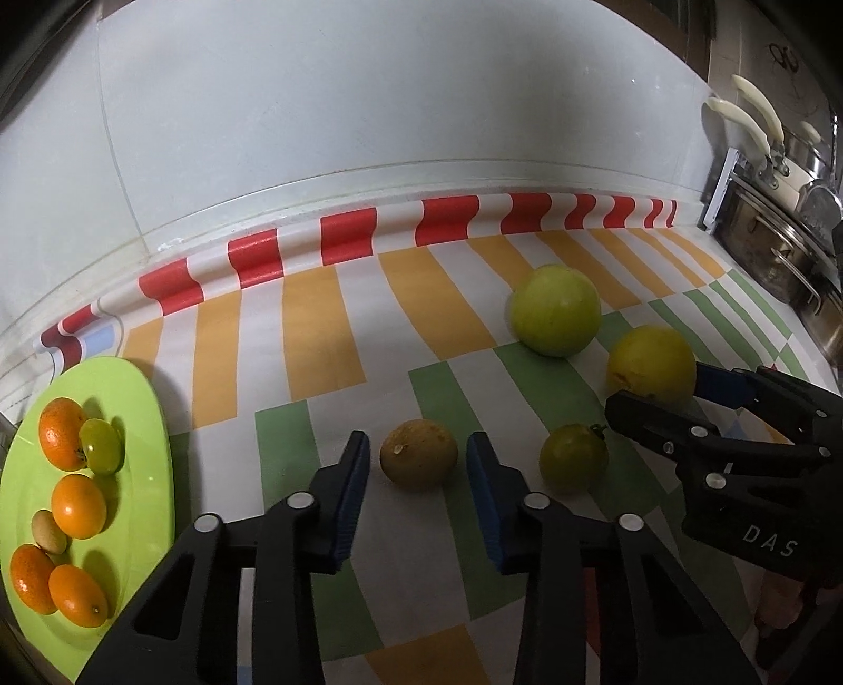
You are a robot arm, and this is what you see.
Drawing a vertical divider line midway between the small brownish-yellow fruit near (420, 452) and the green apple-like fruit near (554, 310), which side of it is the green apple-like fruit near (554, 310) on, right or left?
Answer: Right
Which appears later when sweeping across the photo from right to left, the small brownish-yellow fruit near (420, 452) or the green apple-like fruit near (554, 310)?
Answer: The small brownish-yellow fruit
Measuring distance in pixels from the image's bottom edge, which of the green apple-like fruit near (554, 310) or the small brownish-yellow fruit near (420, 452) is farther?
Answer: The green apple-like fruit
